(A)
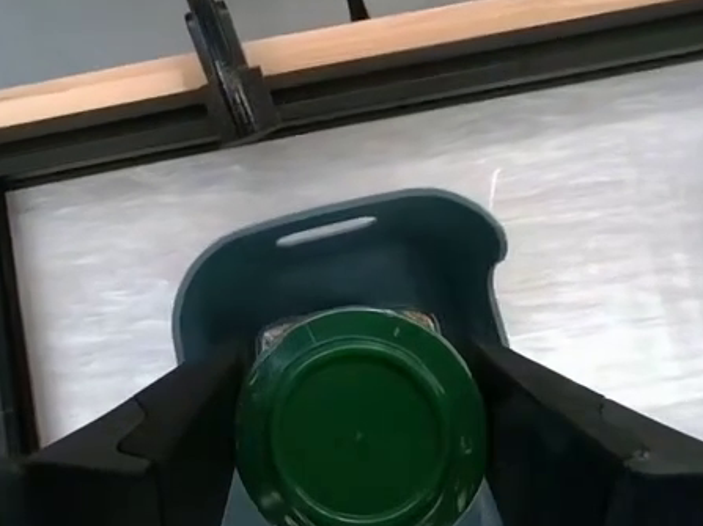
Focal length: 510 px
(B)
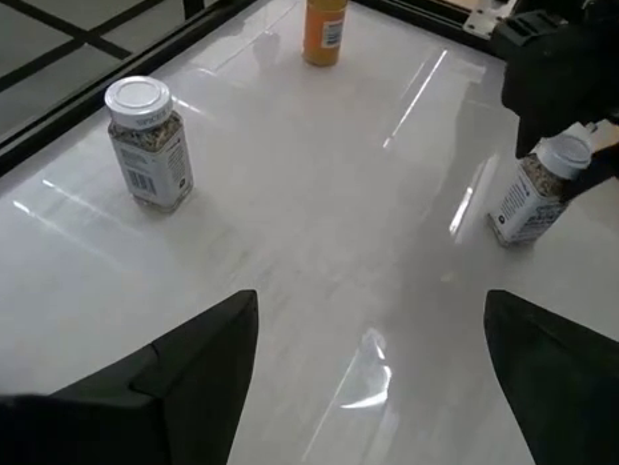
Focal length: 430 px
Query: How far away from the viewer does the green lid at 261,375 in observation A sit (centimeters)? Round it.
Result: 8 centimetres
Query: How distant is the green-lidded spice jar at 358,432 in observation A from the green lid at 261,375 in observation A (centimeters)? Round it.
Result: 2 centimetres
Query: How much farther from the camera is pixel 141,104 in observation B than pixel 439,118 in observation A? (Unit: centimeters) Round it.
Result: 9 centimetres
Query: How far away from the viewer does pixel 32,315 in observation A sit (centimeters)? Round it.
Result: 20 centimetres
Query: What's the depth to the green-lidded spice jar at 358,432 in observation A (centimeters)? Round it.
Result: 8 centimetres
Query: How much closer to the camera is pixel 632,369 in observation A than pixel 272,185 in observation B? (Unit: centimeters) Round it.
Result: 21 centimetres
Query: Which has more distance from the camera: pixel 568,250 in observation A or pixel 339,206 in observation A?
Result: pixel 568,250 in observation A
